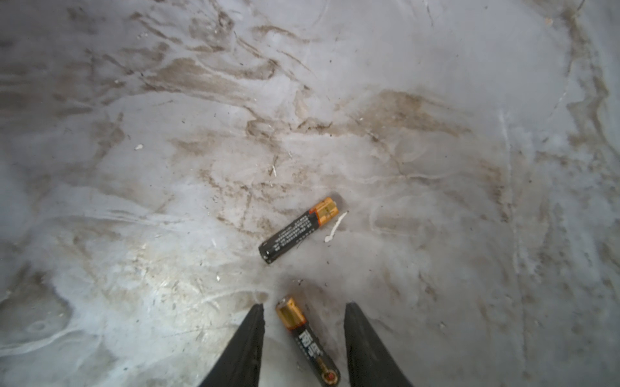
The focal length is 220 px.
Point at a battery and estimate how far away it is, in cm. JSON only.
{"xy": [324, 211], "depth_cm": 10.8}
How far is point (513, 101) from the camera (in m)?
0.130
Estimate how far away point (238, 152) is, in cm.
11.7
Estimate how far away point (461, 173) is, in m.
0.124
